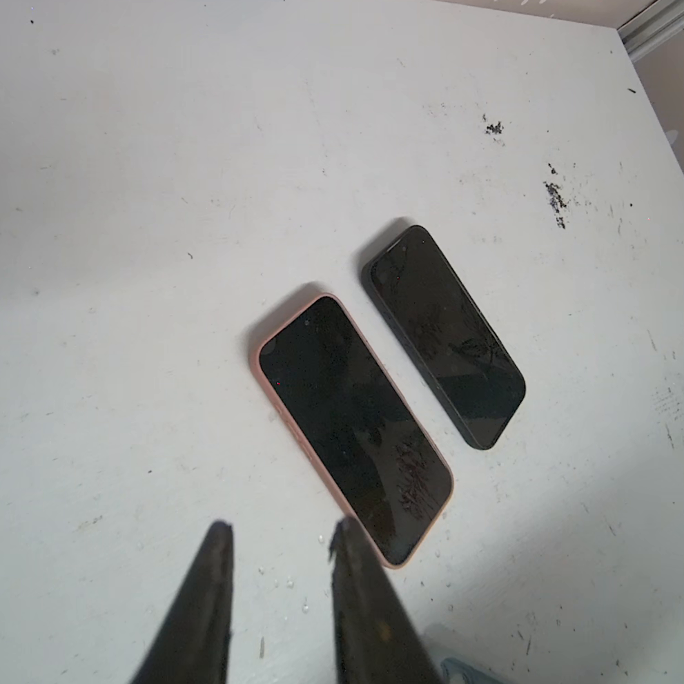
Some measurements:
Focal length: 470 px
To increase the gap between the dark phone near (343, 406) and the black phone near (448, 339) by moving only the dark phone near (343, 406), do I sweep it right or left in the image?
Left

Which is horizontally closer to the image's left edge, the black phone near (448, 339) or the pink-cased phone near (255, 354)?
The pink-cased phone

